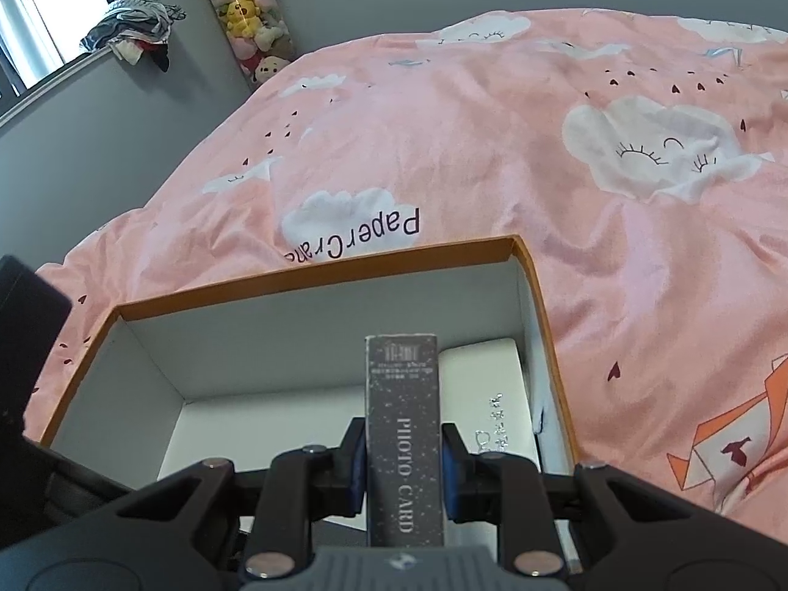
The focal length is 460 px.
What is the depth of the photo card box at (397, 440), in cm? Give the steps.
True size ≈ 2.1 cm
Edge pixels: (365, 441), (440, 439)
Size in pixels = √((440 - 365)² + (441 - 439)²) = 75 px
Distance from the camera = focal length × true size / size in pixels = 460 × 2.1 / 75 = 12.9 cm
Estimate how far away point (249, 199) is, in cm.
51.2
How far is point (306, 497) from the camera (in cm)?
7.9
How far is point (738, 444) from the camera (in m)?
0.197
